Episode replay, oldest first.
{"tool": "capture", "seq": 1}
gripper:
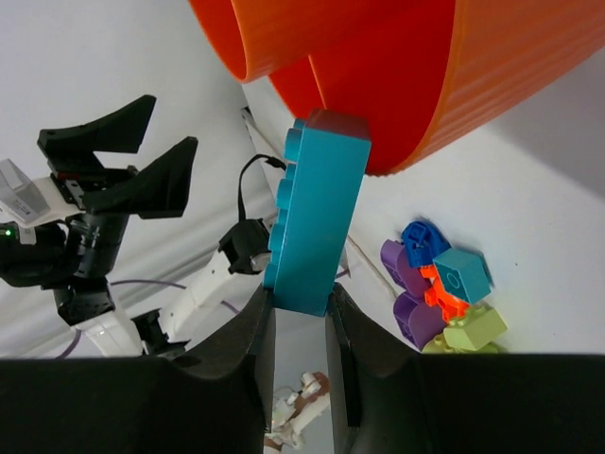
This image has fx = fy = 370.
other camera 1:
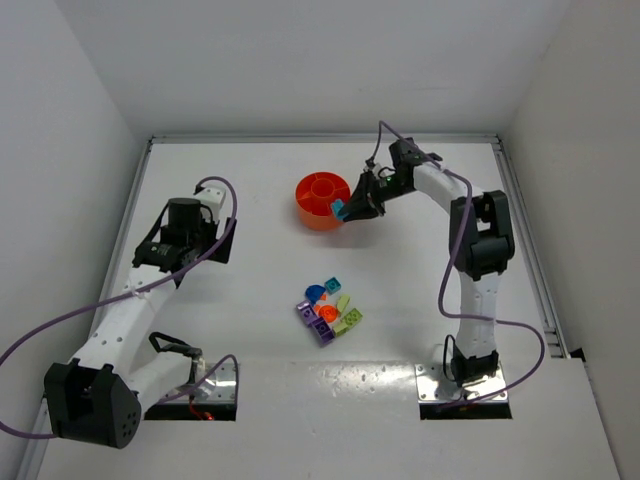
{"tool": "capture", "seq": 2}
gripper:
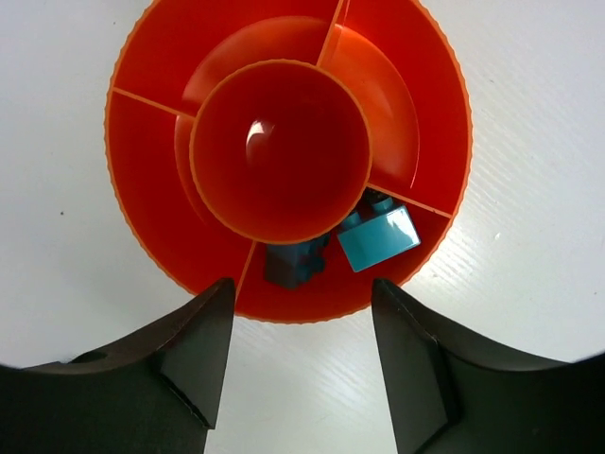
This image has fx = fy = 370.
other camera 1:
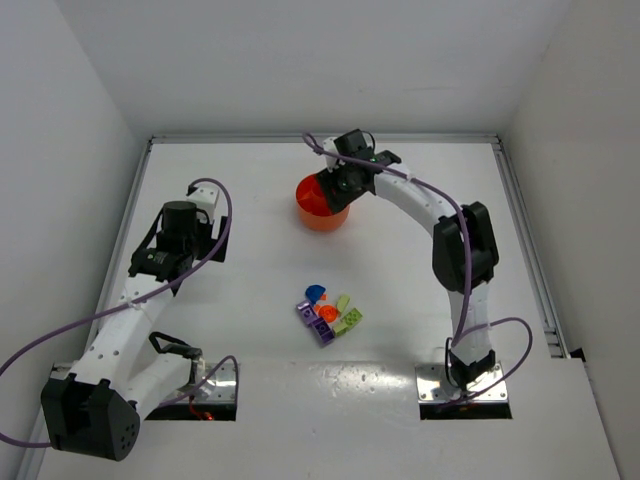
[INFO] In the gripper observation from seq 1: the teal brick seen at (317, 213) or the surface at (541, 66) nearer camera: The surface at (541, 66)
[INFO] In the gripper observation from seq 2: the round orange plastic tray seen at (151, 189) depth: 170 mm
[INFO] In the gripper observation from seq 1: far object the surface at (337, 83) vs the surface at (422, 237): The surface at (422, 237)
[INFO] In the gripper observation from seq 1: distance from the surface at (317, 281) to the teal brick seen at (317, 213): 24 mm
